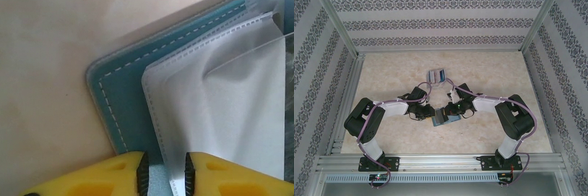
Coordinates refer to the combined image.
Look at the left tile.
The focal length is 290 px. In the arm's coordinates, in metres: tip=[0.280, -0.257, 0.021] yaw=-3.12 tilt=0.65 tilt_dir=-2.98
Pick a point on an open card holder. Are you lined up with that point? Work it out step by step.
Open card holder: pixel (111, 102)
Spot straight below the gripper: (166, 164)
Error right in the picture ~ -0.015 m
Error up in the picture ~ 0.026 m
Picture right, in the arm's axes = (cos(yaw), sin(yaw)) = (cos(-3.12), sin(-3.12)) = (-1.000, -0.022)
Picture up, in the arm's axes = (-sin(yaw), cos(yaw)) = (0.022, -1.000)
Move = error right * picture right + error up * picture up = -0.015 * (-1.000, -0.022) + 0.026 * (0.022, -1.000) = (0.016, -0.026) m
Target = tip + move = (0.280, -0.257) + (0.016, -0.026) = (0.296, -0.283) m
Length of the move = sqrt(0.016**2 + (-0.026)**2) = 0.031 m
Lined up (within 0.02 m)? 0.031 >= 0.02, so no
